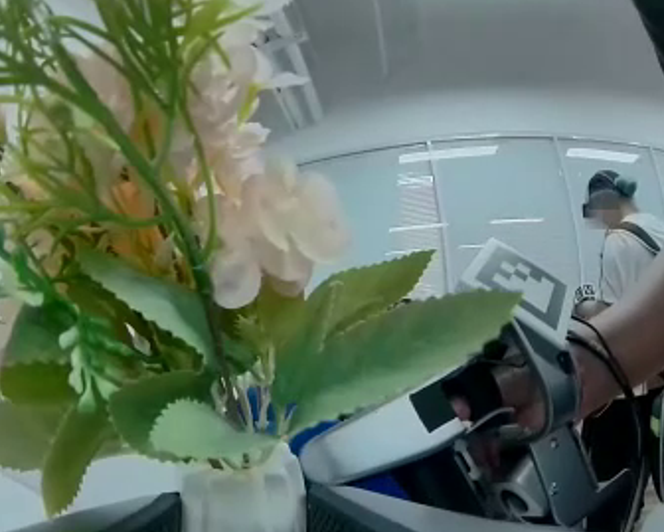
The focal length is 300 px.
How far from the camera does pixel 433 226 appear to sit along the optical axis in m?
2.358

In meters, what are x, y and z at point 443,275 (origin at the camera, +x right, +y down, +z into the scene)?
(0.826, 0.052, 2.306)

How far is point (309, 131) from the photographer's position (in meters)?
2.535

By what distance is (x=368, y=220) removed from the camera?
95.12 inches

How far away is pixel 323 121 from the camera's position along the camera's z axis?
253.2cm

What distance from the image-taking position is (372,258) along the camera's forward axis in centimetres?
237.7

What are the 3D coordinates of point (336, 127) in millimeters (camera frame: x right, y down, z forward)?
(73, -1124, 2514)

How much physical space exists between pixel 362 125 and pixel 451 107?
0.720 metres

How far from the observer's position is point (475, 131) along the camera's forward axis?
2393 mm

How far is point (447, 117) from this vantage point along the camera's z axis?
242.5 cm

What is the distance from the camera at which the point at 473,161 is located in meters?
2.382

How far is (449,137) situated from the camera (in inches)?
94.88

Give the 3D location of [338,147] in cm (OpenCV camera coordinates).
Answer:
(7.8, -94.7, 249.4)
